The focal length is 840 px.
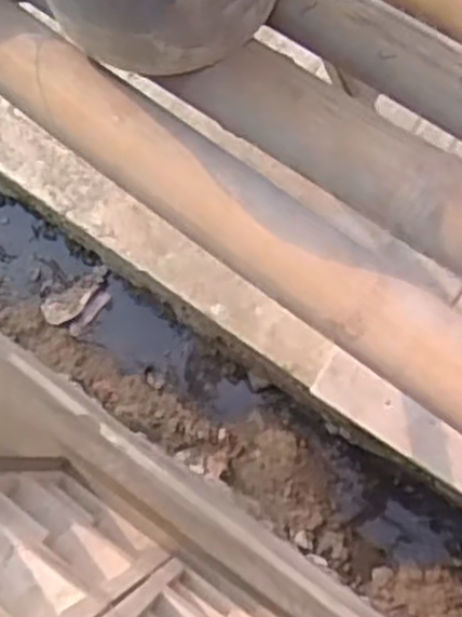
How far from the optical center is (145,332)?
7.265 ft

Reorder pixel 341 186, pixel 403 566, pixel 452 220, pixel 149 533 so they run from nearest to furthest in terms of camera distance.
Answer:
1. pixel 452 220
2. pixel 341 186
3. pixel 149 533
4. pixel 403 566

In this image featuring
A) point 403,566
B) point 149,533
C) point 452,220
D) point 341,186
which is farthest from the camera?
point 403,566

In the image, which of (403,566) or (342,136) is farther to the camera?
(403,566)

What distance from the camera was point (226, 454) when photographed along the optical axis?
215.6cm

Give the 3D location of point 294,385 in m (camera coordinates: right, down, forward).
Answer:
(0.146, 0.170, 1.973)

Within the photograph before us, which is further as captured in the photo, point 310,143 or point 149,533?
point 149,533

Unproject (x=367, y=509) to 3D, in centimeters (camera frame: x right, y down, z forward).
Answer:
(33.5, 48.1, 213.5)

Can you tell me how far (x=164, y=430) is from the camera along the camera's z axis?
2182 millimetres

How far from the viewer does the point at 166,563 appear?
3.521ft

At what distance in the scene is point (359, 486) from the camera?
2146 mm

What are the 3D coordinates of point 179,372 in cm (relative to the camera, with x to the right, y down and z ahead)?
(-13.0, 15.6, 221.4)

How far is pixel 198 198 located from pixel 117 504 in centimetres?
68.5

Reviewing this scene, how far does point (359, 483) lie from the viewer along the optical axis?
214.9 cm

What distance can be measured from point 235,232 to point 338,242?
2.78 inches

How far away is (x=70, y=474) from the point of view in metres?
1.16

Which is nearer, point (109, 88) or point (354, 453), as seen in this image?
point (109, 88)

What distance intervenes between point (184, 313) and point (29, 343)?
1.371ft

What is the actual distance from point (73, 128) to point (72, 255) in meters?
1.70

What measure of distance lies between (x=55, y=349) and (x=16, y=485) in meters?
1.30

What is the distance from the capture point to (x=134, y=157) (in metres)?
0.59

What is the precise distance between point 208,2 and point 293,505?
5.765 feet

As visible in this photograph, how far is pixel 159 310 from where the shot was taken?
2.19 meters
